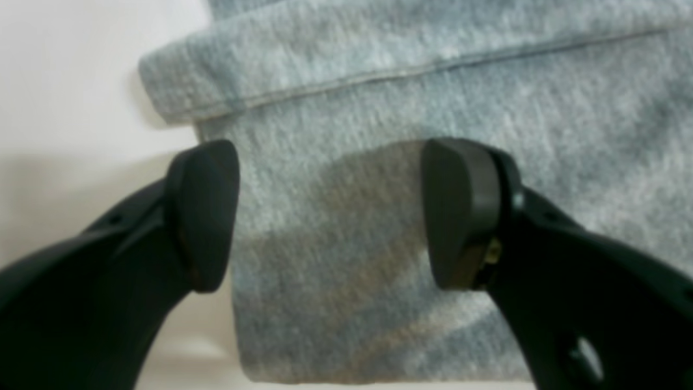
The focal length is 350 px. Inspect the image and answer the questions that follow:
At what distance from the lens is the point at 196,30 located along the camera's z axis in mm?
142

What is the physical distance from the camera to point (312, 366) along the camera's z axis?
0.160 m

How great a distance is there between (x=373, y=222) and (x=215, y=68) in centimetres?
8.7

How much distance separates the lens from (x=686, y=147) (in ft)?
0.342

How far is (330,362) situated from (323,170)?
0.084 meters

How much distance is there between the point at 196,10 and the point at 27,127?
12.1 centimetres

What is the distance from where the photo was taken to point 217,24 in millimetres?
137

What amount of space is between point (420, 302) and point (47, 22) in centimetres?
21.3

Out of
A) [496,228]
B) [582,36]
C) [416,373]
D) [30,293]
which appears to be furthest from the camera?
[416,373]

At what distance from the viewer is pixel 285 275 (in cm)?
15.5

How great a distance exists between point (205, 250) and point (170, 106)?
88 mm

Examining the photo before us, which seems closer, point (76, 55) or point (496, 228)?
point (496, 228)

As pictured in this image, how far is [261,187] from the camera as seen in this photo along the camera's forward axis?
0.487 feet

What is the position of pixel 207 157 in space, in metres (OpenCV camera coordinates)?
(-0.038, -0.010, 0.094)

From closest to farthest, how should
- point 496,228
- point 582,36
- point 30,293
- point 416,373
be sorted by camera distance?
point 30,293 < point 496,228 < point 582,36 < point 416,373

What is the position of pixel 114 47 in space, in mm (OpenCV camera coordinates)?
(-105, -67, 155)

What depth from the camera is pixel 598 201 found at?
116 mm

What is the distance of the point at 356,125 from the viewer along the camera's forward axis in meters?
0.134

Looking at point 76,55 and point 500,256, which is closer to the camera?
point 500,256

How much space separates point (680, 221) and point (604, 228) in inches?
0.77

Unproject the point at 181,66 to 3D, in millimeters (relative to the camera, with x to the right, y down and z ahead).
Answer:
(-67, -53, 141)

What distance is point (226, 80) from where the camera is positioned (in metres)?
0.138

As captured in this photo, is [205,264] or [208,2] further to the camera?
[208,2]
